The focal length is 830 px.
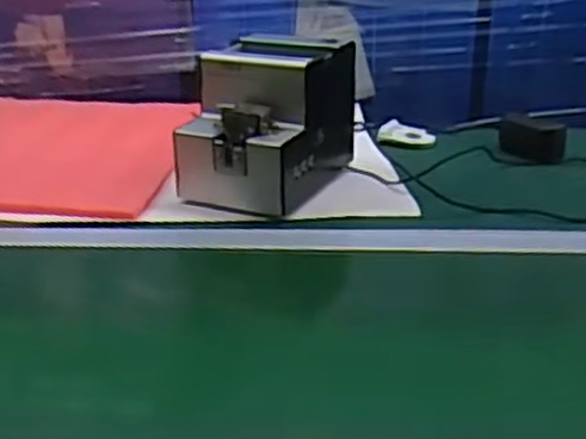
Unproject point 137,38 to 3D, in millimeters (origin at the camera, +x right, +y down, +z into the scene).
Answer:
(-220, -256, 1165)

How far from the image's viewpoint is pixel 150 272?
1.345 meters

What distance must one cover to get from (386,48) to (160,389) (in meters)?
0.659

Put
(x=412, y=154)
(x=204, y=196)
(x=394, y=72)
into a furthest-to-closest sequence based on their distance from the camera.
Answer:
(x=394, y=72) > (x=412, y=154) > (x=204, y=196)

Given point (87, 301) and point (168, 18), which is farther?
point (87, 301)

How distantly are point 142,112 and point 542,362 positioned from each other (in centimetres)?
67.1

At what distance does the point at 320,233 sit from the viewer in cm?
84.9

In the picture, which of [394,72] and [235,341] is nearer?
[394,72]

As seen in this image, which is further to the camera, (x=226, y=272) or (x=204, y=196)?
(x=226, y=272)

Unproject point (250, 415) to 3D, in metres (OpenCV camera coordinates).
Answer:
(-0.070, 0.320, 1.348)

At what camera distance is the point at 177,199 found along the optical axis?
864 mm

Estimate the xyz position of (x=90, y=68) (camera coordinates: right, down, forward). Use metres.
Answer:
(-0.292, -0.218, 1.184)

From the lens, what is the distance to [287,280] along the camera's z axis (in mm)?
1328

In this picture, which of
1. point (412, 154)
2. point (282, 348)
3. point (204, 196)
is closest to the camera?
point (204, 196)

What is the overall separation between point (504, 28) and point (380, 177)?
377 millimetres

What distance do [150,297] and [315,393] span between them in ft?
1.013

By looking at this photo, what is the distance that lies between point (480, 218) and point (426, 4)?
0.447m

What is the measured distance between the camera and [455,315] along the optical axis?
1270 mm

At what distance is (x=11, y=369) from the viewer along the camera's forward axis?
1.400m

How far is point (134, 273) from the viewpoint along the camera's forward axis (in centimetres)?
134.3

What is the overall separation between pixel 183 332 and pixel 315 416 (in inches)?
10.03

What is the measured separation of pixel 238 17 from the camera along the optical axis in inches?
46.04

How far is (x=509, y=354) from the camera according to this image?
123.3 cm
